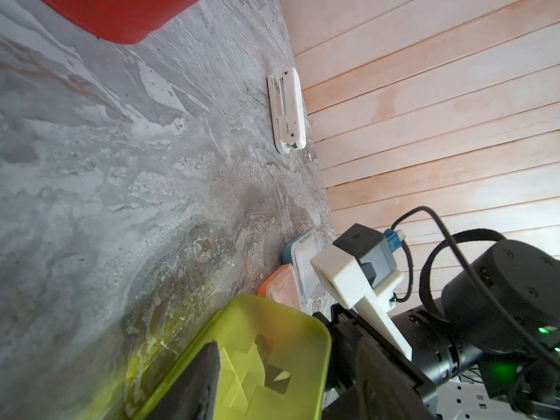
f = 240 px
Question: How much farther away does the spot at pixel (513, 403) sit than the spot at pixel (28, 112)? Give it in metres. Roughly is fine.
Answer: 0.09 m.

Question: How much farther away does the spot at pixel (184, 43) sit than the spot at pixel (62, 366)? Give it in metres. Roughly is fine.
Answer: 0.10 m.

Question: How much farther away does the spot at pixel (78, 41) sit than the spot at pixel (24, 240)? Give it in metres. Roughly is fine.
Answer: 0.03 m.

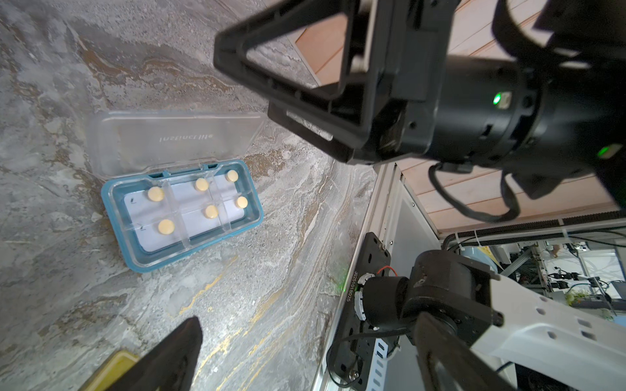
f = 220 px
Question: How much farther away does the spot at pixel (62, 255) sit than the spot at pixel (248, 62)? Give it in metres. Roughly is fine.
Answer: 0.04 m.

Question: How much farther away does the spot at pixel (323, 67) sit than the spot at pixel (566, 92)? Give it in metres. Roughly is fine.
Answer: 0.33 m.

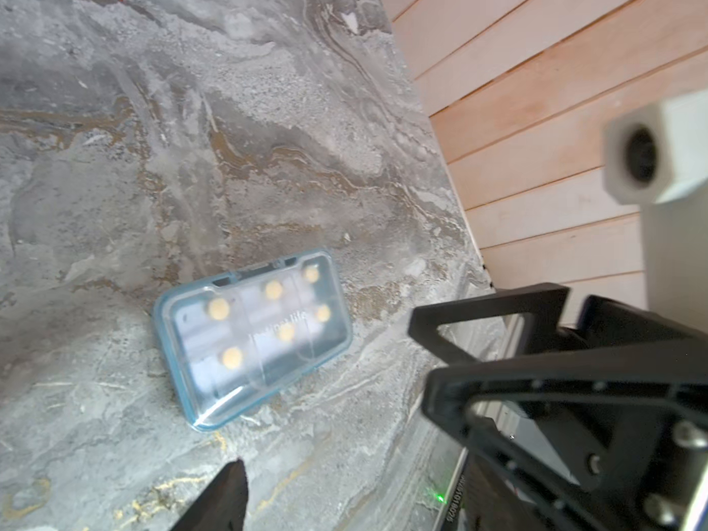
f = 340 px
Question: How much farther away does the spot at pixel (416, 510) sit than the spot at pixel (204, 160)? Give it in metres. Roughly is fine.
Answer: 0.08 m.

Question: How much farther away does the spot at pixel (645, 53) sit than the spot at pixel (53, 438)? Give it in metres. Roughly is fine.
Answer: 0.21 m.

